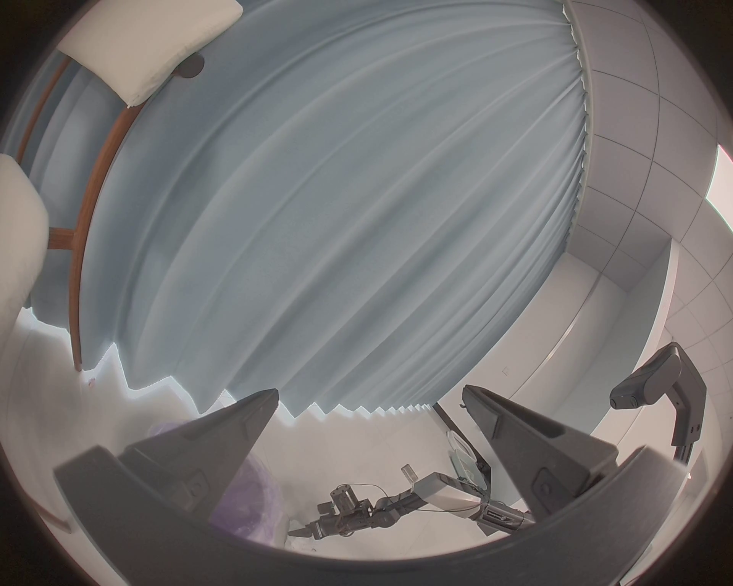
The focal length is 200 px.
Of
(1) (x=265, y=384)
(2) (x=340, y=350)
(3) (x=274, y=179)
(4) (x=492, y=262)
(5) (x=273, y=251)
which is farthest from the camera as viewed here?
(4) (x=492, y=262)

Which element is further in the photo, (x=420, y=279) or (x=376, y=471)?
(x=376, y=471)

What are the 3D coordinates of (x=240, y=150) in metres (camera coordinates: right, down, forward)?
(-0.185, -0.209, 0.221)

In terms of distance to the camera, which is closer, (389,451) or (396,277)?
(396,277)

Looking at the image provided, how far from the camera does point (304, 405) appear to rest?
0.666m

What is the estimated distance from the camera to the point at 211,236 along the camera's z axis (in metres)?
0.263

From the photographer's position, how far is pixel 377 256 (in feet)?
1.561

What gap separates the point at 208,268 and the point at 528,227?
131.6cm

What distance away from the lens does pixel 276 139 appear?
0.737 ft

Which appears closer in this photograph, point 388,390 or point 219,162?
point 219,162

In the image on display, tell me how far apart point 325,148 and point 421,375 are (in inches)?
50.08

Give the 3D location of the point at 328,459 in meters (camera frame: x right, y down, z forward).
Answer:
(-0.157, 0.690, 0.659)

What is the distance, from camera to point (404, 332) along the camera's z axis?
766 millimetres

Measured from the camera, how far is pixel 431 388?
5.084 ft

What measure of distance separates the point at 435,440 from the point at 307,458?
1.337 metres

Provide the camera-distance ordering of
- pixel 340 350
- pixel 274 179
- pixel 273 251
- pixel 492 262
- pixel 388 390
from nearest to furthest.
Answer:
pixel 274 179
pixel 273 251
pixel 340 350
pixel 492 262
pixel 388 390

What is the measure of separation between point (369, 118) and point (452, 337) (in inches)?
43.08

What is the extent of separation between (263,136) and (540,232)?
1.476 metres

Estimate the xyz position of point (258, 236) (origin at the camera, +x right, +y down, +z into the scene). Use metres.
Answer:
(-0.213, -0.111, 0.354)

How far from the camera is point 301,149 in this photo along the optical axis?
27.8 centimetres

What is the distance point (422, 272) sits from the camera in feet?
2.025

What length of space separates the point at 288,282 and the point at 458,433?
2473 mm

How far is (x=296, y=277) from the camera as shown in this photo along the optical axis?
0.358m
